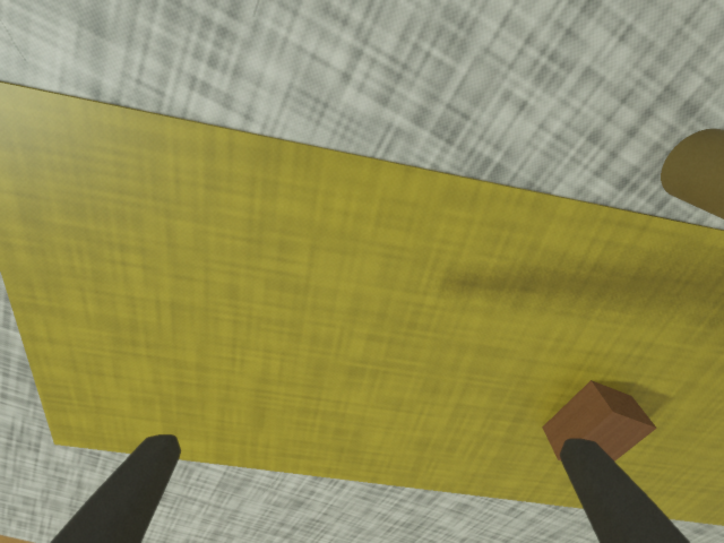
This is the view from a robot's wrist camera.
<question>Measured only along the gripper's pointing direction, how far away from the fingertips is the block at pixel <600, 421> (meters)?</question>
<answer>Measured along the approach axis, the fingertips are short of the block at pixel <600, 421> by 0.07 meters.</answer>
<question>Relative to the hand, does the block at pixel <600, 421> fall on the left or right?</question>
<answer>To center on the block at pixel <600, 421>, the arm must translate right.</answer>
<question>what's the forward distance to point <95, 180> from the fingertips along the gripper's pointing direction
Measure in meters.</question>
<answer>In the pointing direction, the distance still to close between the jaws and point <95, 180> is 0.09 meters.</answer>
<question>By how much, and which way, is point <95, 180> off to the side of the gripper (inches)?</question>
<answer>The lateral offset of point <95, 180> from the gripper fingertips is 4 inches to the left.</answer>
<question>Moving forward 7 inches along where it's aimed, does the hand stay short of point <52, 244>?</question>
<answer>No</answer>
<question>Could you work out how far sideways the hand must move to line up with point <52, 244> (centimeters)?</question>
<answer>Taken left-right from the claw, point <52, 244> is located 14 centimeters to the left.</answer>
